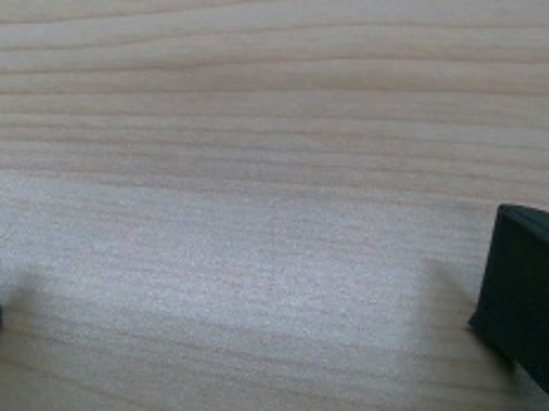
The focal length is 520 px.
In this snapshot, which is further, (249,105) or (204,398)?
(249,105)

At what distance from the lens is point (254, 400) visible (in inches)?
3.62

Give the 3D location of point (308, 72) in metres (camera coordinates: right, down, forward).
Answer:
(0.008, -0.032, 0.126)

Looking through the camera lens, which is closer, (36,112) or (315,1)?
(36,112)

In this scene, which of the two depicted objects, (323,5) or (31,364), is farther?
(323,5)

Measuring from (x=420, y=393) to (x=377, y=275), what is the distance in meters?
0.022

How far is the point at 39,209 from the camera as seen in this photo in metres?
0.101

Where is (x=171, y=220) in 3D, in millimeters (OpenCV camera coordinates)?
(-21, 3, 105)

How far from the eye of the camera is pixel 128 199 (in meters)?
0.105

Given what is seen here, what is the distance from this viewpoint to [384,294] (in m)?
0.104

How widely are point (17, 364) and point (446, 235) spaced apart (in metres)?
0.087

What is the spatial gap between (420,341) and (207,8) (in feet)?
0.307

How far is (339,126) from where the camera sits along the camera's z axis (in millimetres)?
120

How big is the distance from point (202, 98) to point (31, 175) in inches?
1.67

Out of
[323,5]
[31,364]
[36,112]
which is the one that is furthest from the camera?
[323,5]

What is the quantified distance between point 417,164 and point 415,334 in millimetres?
38

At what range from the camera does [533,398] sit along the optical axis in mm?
100

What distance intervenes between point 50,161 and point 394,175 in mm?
75

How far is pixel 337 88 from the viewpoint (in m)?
0.125

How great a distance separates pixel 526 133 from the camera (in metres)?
0.126

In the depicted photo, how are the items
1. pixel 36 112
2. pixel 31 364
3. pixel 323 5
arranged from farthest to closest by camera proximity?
1. pixel 323 5
2. pixel 36 112
3. pixel 31 364

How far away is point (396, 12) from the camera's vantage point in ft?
0.454

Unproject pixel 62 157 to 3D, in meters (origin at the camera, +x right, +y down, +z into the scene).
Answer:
(-0.047, -0.011, 0.107)
